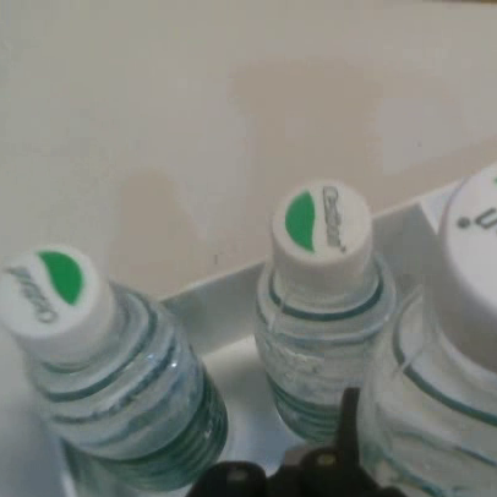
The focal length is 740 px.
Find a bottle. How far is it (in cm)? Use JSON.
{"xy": [124, 391], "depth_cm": 26.1}
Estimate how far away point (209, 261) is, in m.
0.450
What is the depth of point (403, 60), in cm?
51.7
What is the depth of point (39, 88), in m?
0.512
